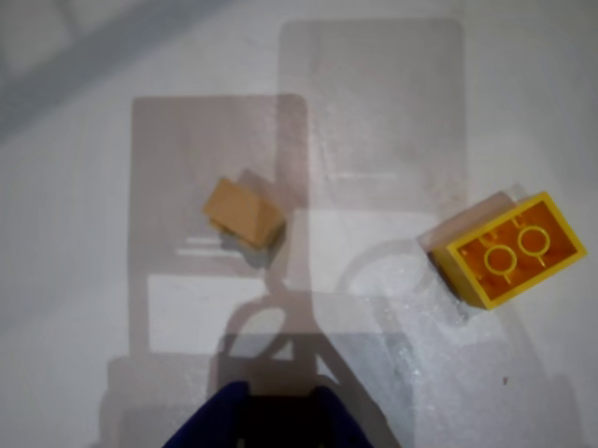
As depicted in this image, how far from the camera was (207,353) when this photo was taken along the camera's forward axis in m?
0.08

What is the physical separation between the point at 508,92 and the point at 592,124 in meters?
0.02

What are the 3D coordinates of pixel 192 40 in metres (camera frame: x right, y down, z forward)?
(-0.027, -0.048, 0.083)

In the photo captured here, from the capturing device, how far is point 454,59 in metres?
0.08

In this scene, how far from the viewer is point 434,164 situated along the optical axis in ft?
0.25

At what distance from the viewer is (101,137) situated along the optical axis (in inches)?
3.30

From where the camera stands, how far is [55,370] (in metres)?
0.08

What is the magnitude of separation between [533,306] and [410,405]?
3.5 cm

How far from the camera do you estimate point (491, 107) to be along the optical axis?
77 millimetres

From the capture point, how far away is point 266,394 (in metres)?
0.08

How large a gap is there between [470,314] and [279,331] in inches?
1.73

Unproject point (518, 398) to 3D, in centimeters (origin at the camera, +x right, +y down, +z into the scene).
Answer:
(5.0, 3.8, 7.2)

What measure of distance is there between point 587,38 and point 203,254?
107 millimetres

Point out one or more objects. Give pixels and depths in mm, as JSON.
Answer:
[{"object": "orange-yellow lego", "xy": [510, 250], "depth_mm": 65}, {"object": "beige lego", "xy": [246, 217], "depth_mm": 63}]

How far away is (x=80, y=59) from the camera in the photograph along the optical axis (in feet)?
0.28
